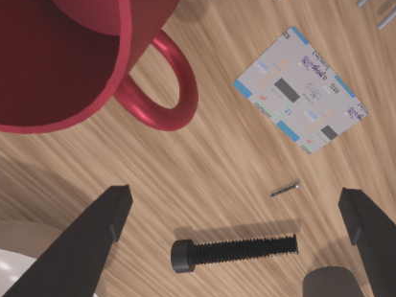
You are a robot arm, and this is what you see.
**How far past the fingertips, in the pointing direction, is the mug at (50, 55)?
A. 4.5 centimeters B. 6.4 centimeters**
A. 4.5 centimeters

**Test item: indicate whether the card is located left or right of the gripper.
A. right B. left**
A. right

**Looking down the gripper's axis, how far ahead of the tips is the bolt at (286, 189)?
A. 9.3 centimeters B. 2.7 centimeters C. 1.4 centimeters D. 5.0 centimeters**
A. 9.3 centimeters

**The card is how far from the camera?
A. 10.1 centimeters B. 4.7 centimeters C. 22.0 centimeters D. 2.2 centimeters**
C. 22.0 centimeters

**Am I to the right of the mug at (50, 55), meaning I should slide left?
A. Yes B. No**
A. Yes

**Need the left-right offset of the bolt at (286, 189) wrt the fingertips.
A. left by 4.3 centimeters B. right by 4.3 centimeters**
B. right by 4.3 centimeters

